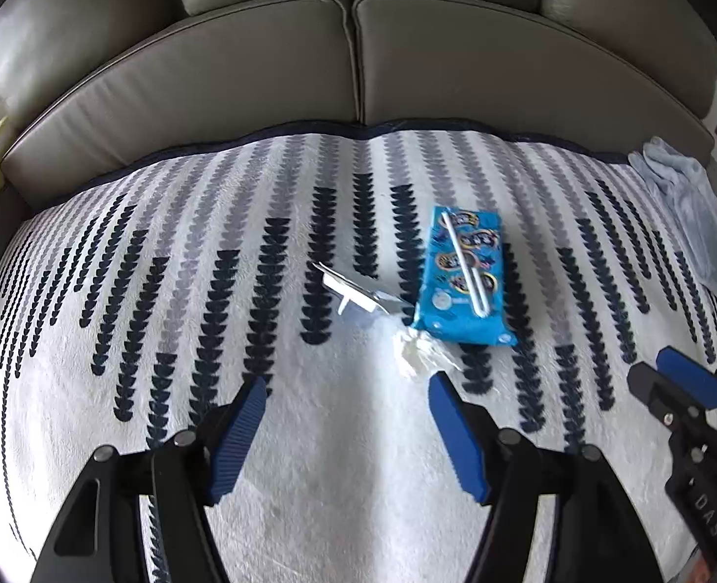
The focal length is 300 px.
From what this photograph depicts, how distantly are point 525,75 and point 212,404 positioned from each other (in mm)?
567

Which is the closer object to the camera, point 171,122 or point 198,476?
point 198,476

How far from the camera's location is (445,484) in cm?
19.3

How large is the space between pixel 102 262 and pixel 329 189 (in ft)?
1.022

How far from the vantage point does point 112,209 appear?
0.334 metres

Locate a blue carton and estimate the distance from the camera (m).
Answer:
(463, 278), 0.229 m

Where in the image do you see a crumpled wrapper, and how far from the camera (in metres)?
[416,354], 0.219 metres

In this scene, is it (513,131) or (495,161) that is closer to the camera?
(495,161)

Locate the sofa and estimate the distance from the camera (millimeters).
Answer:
(355,67), 333 millimeters

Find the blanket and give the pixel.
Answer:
[345, 475]

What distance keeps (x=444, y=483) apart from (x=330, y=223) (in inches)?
10.61

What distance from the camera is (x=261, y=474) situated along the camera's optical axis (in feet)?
0.644

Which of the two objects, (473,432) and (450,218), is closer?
(473,432)

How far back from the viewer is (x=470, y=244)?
23.9 centimetres

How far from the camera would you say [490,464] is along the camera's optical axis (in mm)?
66

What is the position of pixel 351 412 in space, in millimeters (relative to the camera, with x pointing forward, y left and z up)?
(228, 5, -97)

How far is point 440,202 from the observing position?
31.5 cm

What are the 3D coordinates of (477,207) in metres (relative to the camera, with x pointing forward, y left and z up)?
(0.307, -0.131, 0.093)

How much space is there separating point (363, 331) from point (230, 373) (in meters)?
0.120

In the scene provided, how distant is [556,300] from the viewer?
0.253 m

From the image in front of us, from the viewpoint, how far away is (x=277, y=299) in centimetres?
26.6
